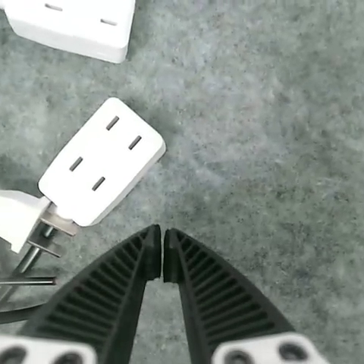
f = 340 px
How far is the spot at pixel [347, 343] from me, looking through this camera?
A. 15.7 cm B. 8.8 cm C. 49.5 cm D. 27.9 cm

A. 15.7 cm

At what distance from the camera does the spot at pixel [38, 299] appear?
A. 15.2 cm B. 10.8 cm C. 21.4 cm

A. 15.2 cm

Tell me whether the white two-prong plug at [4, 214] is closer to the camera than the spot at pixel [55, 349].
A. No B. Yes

A. No

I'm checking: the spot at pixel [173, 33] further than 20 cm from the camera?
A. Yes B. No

B. No

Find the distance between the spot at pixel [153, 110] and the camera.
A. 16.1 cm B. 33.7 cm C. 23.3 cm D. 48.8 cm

A. 16.1 cm

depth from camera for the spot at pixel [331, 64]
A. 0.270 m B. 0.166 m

B. 0.166 m

